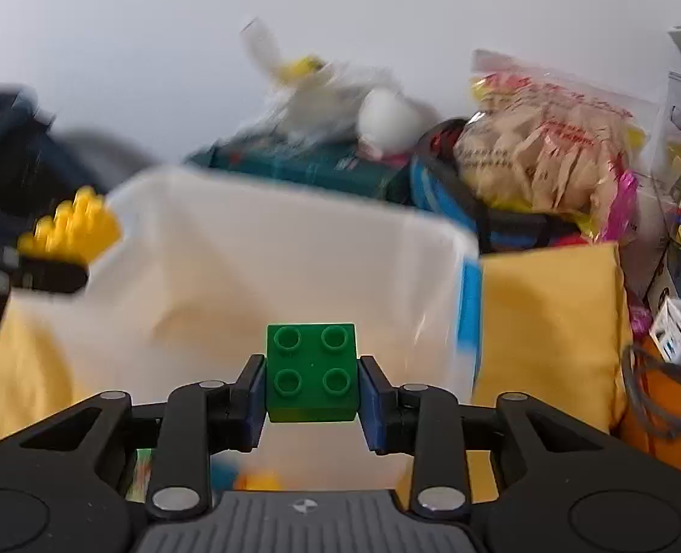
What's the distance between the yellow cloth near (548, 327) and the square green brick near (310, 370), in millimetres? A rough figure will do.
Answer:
Roughly 313 mm in a straight line.
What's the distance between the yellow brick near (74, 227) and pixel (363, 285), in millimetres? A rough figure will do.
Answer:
Roughly 232 mm in a straight line.
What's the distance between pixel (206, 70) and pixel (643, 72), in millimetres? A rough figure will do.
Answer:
Roughly 746 mm in a straight line.
